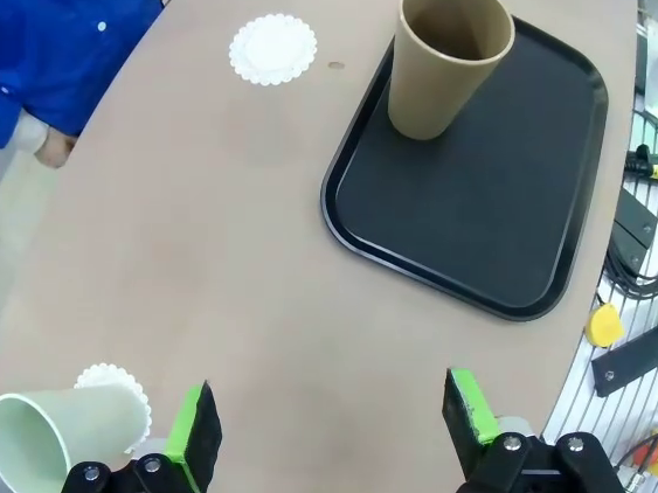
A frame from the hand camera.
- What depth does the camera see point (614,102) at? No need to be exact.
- Depth: 43cm.
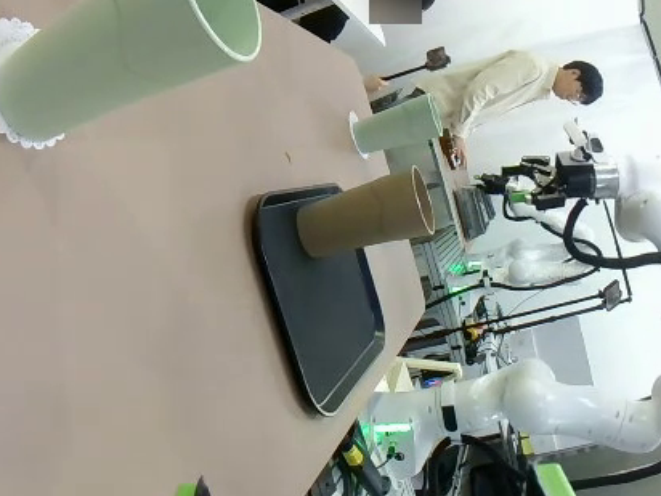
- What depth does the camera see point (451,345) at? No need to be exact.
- Depth: 262cm.
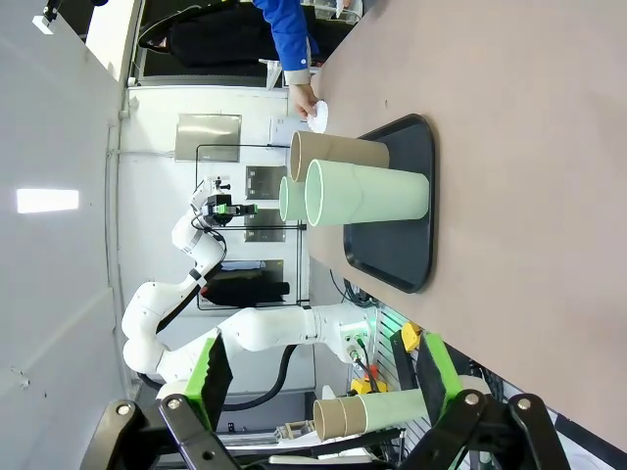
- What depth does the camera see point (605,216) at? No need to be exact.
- Depth: 21cm.
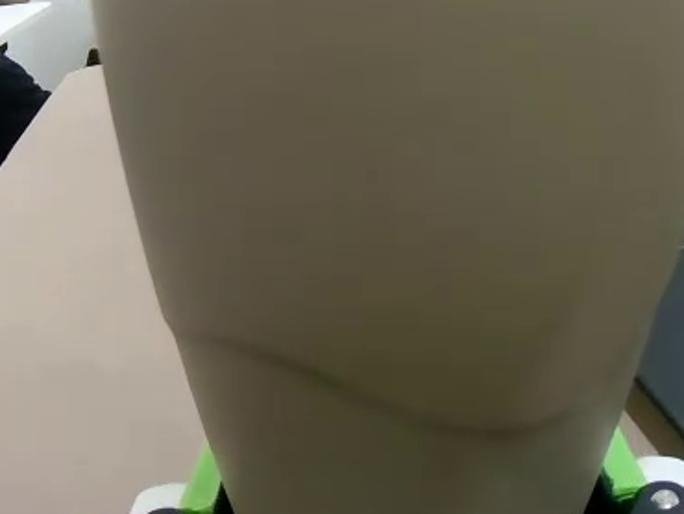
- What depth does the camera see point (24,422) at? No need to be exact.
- Depth: 21cm.
